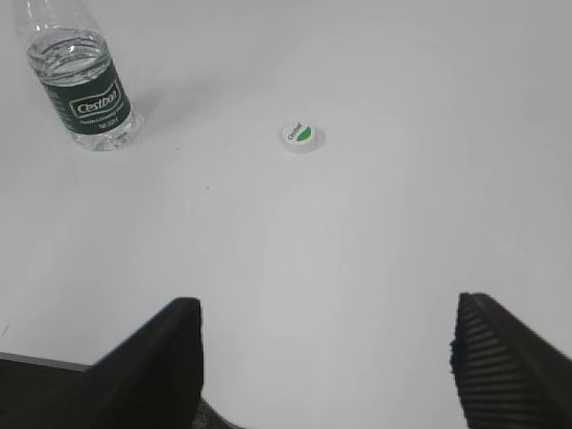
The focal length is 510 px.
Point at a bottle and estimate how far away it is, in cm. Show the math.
Pixel: (58, 31)
Edge pixels: (41, 82), (107, 51)
Apparent span = √((107 − 41)² + (82 − 51)²) = 73 px
Actual span ≈ 5.2 cm
Distance from the camera = focal length × actual span ÷ apparent span = 510 × 5.2 ÷ 73 = 36.3 cm
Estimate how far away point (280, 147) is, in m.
0.483
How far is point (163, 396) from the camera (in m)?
0.095
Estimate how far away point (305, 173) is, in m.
0.464
